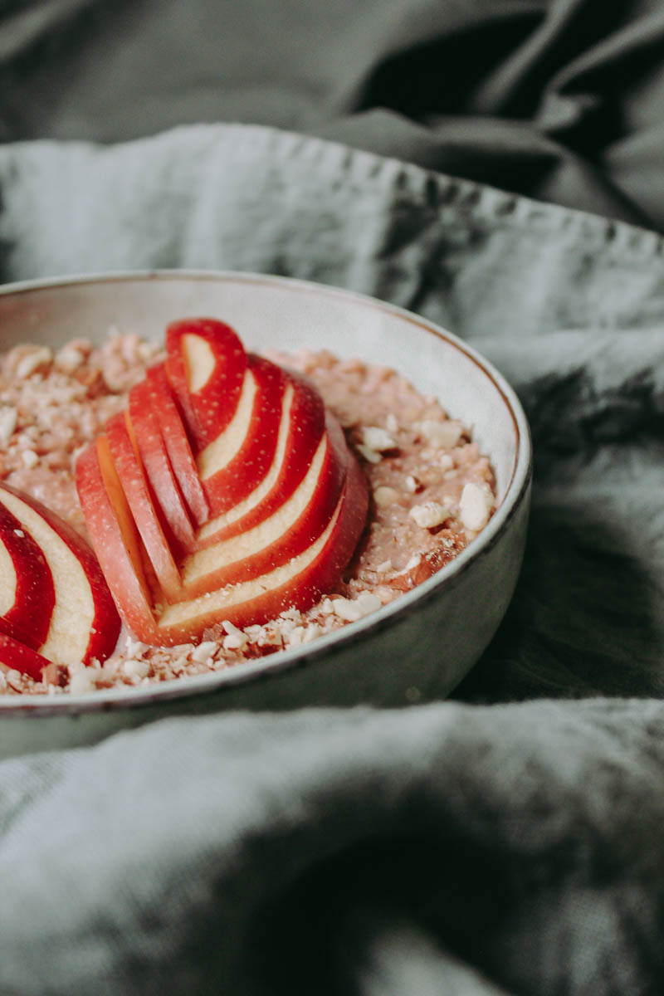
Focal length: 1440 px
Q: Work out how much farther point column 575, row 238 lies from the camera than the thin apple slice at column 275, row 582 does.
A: 11.6 centimeters
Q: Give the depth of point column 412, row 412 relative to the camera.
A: 40.1 centimeters
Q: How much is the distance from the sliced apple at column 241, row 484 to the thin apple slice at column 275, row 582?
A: 2.5 centimeters
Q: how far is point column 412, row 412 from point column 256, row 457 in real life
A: 7.4 centimeters
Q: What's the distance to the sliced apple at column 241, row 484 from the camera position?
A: 33.7 centimeters
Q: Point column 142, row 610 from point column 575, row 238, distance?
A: 20.1 centimeters
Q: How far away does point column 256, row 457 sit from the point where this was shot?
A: 34.0 centimeters
